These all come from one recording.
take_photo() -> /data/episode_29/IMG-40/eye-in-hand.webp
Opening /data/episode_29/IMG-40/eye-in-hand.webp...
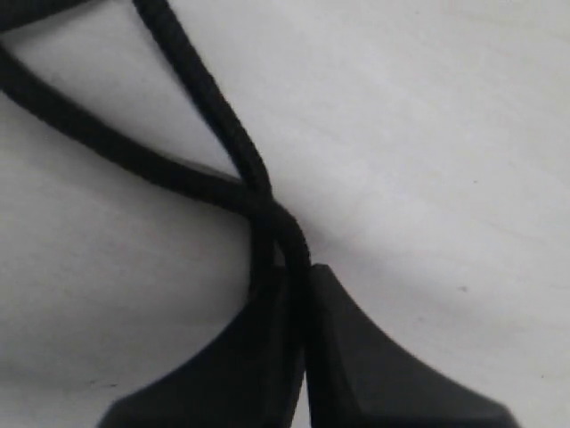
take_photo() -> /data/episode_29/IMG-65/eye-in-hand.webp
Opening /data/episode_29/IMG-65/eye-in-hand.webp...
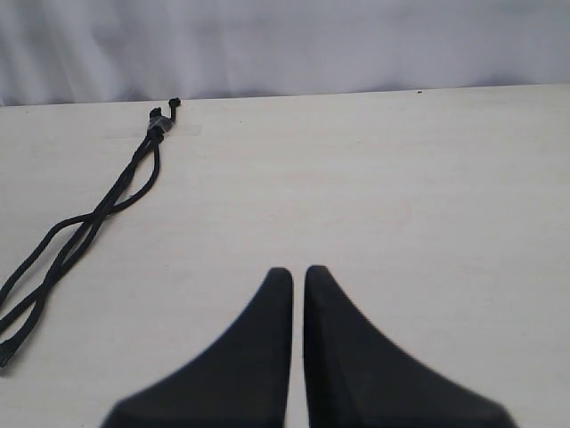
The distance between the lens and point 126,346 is 33.0 centimetres.
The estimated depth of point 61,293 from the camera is 38.0 centimetres.
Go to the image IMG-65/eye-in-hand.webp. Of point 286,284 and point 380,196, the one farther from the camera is point 380,196.
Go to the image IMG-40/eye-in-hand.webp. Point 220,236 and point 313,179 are 2.9 centimetres apart.
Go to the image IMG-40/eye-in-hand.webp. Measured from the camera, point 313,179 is 12.0 centimetres away.
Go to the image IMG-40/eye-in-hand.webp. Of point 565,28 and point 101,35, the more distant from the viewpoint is point 565,28.
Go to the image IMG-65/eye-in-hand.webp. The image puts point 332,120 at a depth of 62.3 centimetres.
